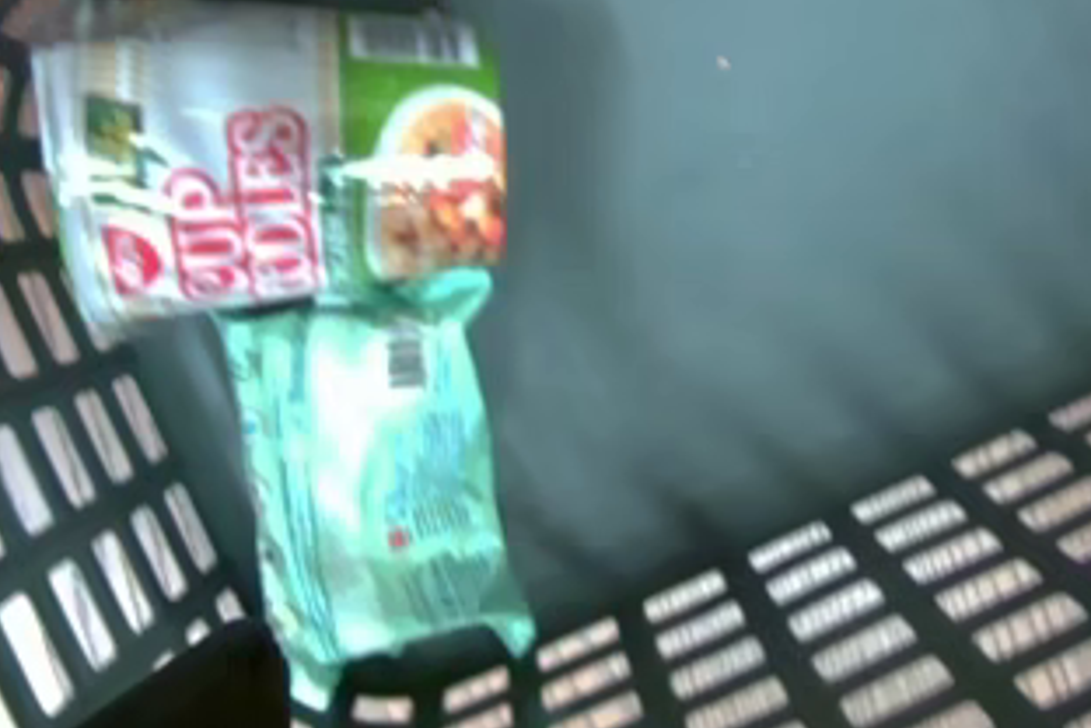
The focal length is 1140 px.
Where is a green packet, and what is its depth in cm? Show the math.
Location: (351, 372)
Opposite edges: (356, 305), (411, 643)
Apparent size = √((411 − 356)² + (643 − 305)²) = 342 px
Real size ≈ 9.9 cm
Depth = focal length × real size / apparent size = 1140 × 9.9 / 342 = 33.0 cm
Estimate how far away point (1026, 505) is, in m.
0.327
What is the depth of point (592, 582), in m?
0.369
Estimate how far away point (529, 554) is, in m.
0.368
